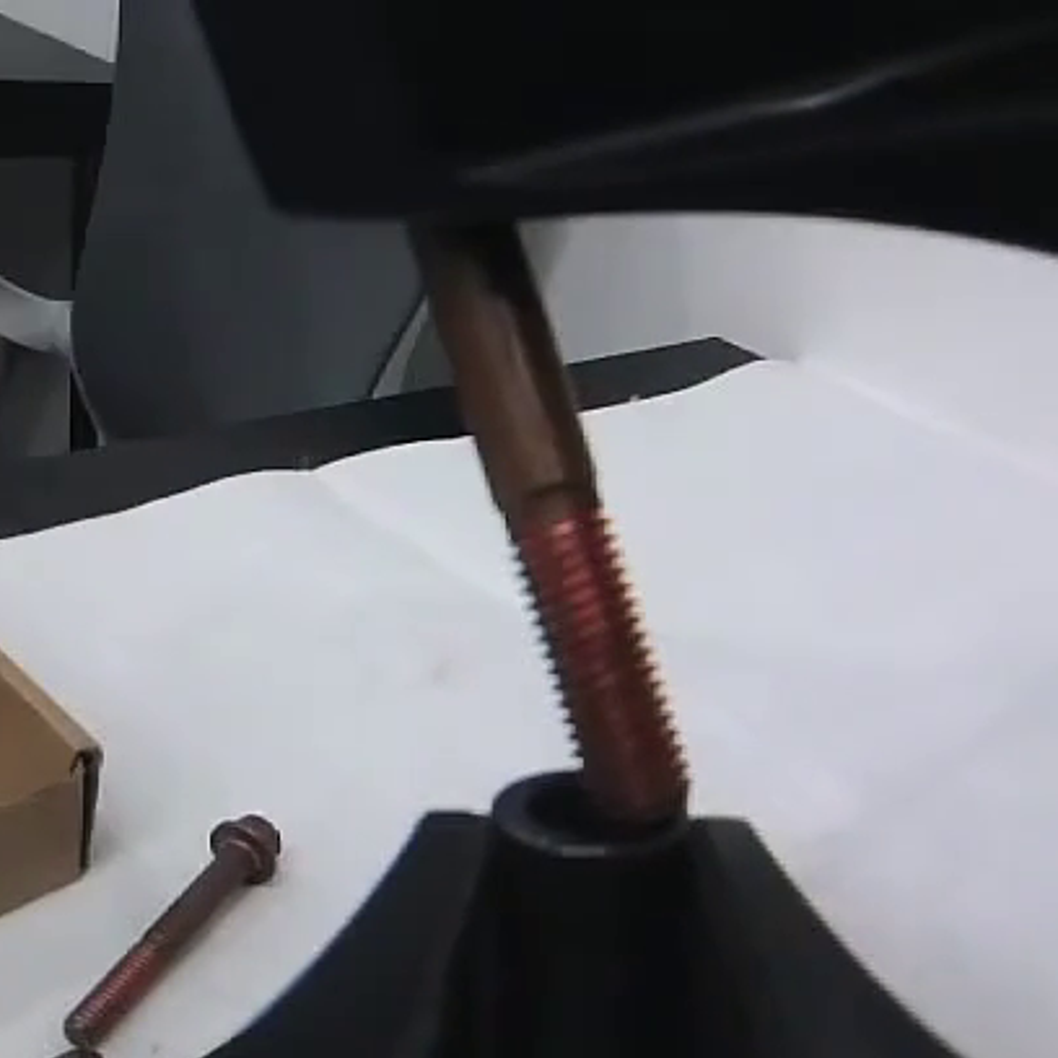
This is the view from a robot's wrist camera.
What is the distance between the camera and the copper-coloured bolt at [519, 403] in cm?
10.5
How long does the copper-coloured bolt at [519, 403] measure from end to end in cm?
5.2
